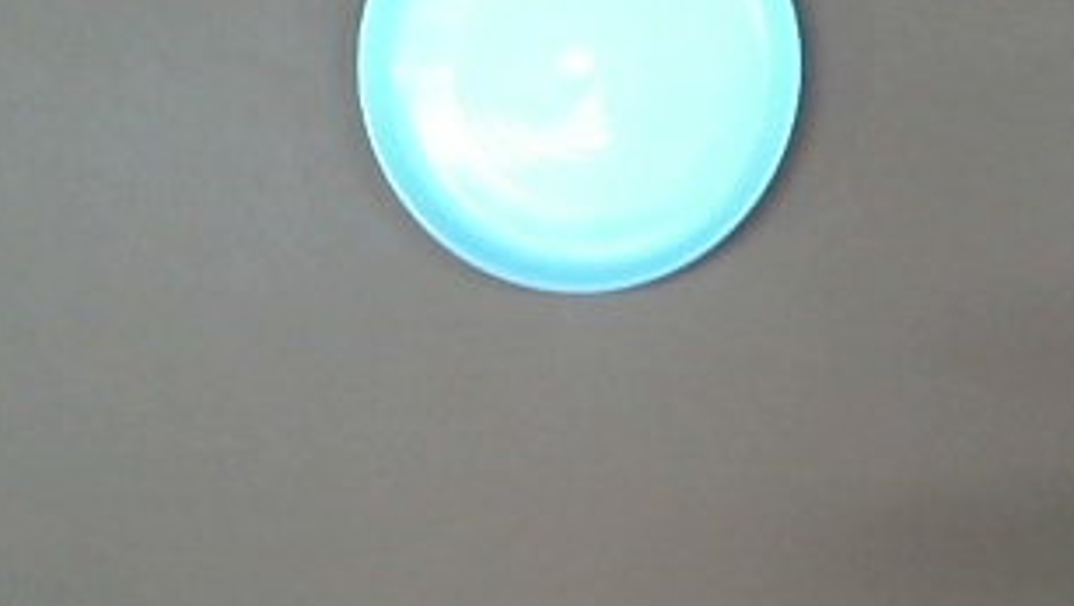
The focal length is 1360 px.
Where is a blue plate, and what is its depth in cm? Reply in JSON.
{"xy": [585, 68], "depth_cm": 57.7}
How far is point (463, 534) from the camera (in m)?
0.61
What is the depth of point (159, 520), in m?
0.61
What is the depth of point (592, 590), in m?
0.61
